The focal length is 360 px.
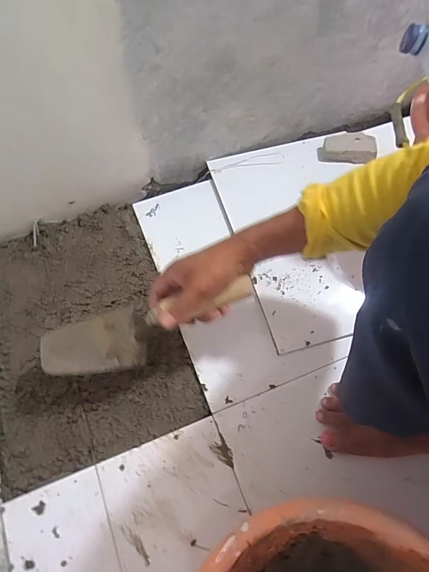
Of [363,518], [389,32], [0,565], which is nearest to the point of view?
[363,518]

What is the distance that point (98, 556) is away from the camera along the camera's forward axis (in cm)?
45.4

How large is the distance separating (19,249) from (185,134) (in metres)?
0.36

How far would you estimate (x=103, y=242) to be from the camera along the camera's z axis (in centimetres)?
64.3

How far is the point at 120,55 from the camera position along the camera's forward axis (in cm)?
48.4

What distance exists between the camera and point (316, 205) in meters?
0.41

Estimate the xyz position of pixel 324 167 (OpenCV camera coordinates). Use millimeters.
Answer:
(215, -232, 716)

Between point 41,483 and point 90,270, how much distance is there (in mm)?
323

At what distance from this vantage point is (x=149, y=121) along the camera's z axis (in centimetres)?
58.8

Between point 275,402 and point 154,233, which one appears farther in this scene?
point 154,233

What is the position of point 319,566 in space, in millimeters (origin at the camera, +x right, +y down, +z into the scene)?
(114, 304, 397)

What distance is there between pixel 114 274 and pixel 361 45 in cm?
57.6

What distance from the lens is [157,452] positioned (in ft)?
1.66

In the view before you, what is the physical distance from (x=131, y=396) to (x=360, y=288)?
1.323ft

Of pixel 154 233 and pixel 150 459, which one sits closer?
pixel 150 459

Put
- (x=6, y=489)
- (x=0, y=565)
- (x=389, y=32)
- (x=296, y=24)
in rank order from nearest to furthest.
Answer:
(x=0, y=565) → (x=6, y=489) → (x=296, y=24) → (x=389, y=32)

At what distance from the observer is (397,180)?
1.208ft

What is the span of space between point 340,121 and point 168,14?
45.4cm

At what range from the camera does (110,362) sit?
0.48 meters

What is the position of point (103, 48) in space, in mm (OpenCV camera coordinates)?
(-144, -307, 470)

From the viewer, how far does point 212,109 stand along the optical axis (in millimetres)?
614

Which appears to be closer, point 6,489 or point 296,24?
point 6,489

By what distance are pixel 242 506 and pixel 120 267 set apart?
1.325 ft
